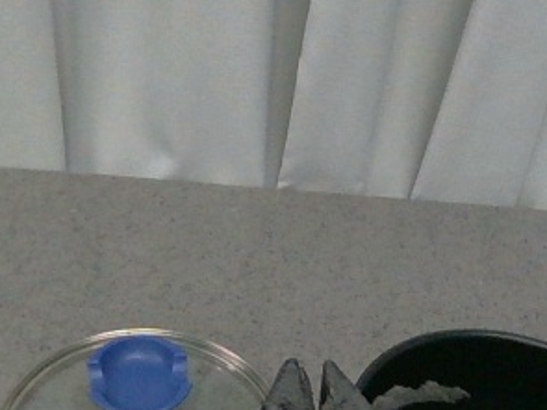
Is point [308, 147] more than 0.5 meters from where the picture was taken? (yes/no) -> Yes
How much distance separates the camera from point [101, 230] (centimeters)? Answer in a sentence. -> The depth of point [101, 230] is 60.9 centimeters.
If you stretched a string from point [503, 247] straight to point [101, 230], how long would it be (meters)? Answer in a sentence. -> From point [503, 247] to point [101, 230] it is 0.344 meters.
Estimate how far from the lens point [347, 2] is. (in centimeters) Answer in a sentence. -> Along the camera's viewing axis, point [347, 2] is 58.7 centimeters out.
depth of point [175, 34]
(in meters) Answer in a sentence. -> The camera sees point [175, 34] at a depth of 0.617 meters.
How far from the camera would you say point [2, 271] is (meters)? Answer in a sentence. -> From where the picture was taken, point [2, 271] is about 0.551 meters away.
